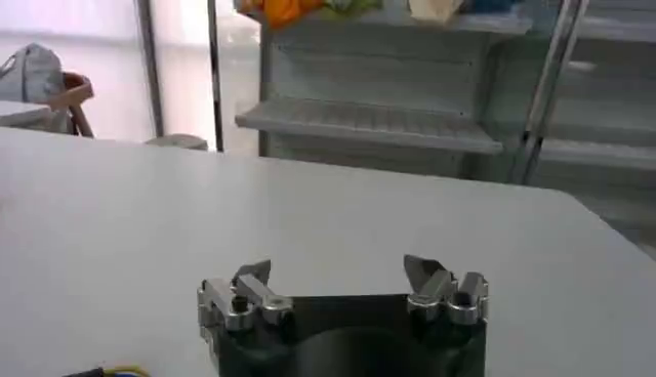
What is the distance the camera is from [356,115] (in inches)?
51.65

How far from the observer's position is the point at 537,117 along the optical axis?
0.950m

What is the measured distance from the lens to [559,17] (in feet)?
2.789

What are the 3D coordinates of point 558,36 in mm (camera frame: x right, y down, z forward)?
(582, -408, 863)

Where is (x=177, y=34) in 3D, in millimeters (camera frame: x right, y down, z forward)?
(-773, -805, 1687)

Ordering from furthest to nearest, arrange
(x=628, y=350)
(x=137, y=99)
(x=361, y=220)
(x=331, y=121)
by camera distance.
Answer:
1. (x=137, y=99)
2. (x=331, y=121)
3. (x=361, y=220)
4. (x=628, y=350)

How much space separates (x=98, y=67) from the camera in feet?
6.035

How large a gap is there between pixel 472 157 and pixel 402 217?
1.096 m

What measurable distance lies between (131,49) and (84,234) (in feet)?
5.873

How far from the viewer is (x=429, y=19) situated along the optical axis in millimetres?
962

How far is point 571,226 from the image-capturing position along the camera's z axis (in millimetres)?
475

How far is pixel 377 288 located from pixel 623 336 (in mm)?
214

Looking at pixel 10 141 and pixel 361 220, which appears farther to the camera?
pixel 10 141

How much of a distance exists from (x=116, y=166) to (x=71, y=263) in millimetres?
278

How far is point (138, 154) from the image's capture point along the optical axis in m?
0.618

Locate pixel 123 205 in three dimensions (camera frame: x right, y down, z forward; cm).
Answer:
(-27.3, 1.3, 44.2)

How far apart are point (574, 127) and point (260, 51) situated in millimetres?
1325

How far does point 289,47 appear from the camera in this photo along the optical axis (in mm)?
1412

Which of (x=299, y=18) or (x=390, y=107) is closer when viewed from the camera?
(x=299, y=18)

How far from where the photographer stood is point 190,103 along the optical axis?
71.56 inches

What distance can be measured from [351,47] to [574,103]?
911mm

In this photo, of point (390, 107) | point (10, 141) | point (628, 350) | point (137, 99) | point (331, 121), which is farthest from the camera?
point (137, 99)
